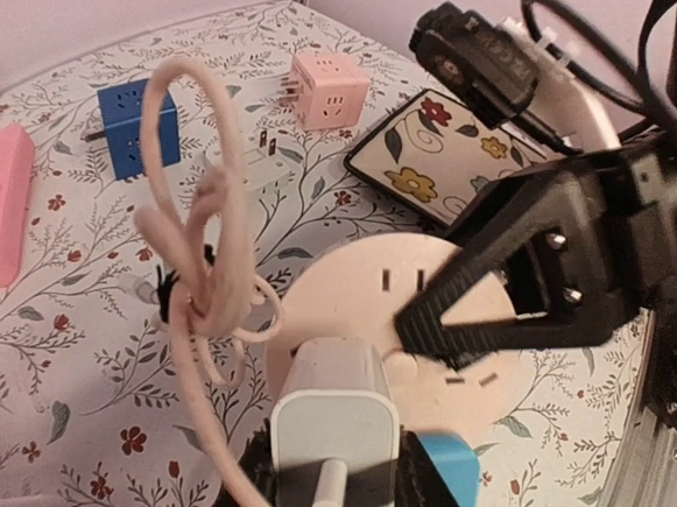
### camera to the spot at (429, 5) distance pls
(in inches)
19.9 inches.

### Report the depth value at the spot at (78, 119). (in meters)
0.323 meters.

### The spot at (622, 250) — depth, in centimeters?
11.1 centimeters.

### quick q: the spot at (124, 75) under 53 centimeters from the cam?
Yes.

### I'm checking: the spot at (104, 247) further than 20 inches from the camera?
No.

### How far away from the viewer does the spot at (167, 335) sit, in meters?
0.232 meters.

